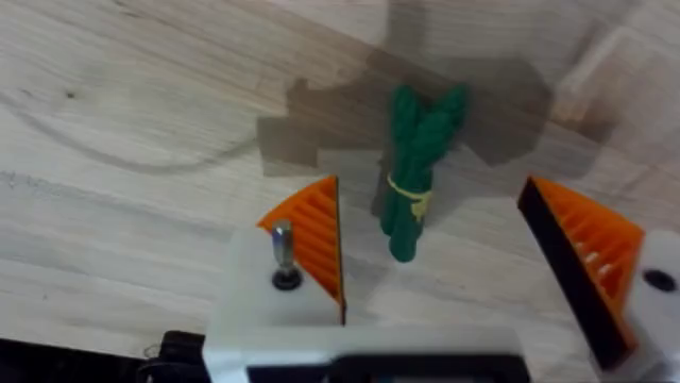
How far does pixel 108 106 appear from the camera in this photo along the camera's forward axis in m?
0.187

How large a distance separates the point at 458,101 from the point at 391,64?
0.113ft

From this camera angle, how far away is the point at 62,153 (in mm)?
201

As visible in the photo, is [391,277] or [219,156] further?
[391,277]

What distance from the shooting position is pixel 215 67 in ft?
0.580

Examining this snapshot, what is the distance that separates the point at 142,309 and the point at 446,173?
22.9 centimetres

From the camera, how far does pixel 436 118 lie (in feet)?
0.560

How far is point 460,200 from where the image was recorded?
0.221m

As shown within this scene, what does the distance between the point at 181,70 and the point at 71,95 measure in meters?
0.056

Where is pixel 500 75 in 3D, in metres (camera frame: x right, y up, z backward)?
(0.076, 0.056, -0.180)

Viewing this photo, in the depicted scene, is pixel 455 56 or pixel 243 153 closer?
pixel 455 56

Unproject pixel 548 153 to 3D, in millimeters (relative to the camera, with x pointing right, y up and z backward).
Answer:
(111, 22, -203)

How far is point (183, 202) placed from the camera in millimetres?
220

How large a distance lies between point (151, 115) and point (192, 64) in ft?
0.115

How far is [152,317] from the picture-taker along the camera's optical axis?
28.3 cm

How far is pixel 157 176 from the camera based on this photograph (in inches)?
8.27

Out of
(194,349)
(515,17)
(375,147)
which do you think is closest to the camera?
(515,17)
